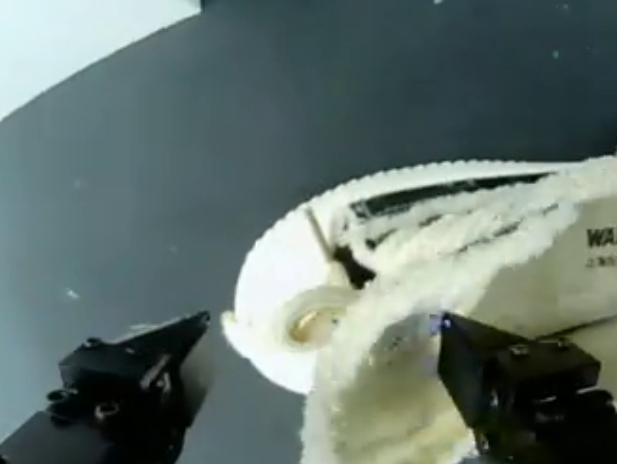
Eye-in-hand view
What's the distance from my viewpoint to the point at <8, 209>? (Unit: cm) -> 25.0 centimetres
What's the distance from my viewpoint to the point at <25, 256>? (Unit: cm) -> 24.8 centimetres
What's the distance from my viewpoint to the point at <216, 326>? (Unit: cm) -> 21.3 centimetres
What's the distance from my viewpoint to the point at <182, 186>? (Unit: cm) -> 21.2 centimetres
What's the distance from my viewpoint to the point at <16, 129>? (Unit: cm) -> 24.5 centimetres
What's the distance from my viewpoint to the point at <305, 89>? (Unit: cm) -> 19.5 centimetres
